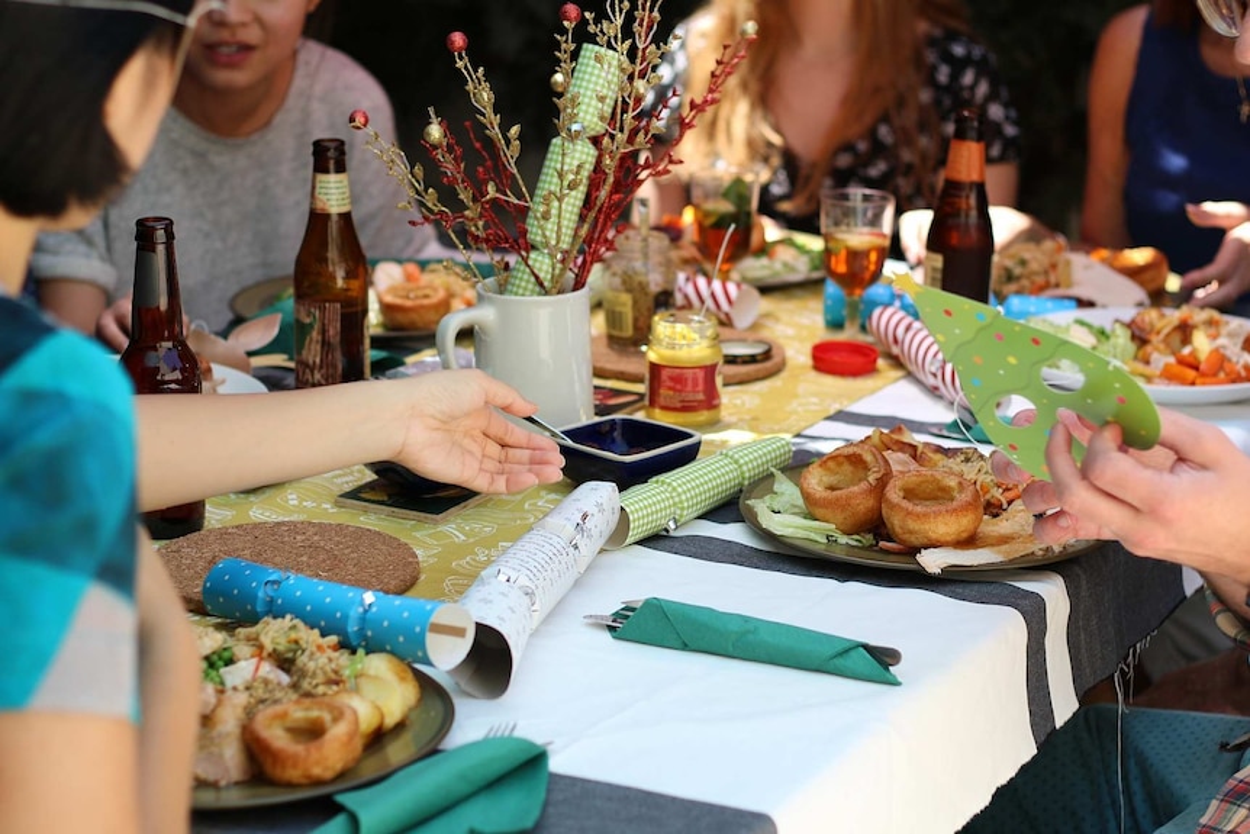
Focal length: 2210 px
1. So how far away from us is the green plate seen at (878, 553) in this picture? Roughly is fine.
1.6 meters
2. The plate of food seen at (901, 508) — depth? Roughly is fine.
1.6 meters
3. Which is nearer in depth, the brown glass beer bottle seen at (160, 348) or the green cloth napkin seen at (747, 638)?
The green cloth napkin
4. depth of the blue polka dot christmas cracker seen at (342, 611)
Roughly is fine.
1.4 meters
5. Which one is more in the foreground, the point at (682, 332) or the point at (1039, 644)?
The point at (1039, 644)
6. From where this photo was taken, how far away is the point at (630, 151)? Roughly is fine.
1.8 meters
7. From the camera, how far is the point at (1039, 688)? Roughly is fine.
1.6 meters
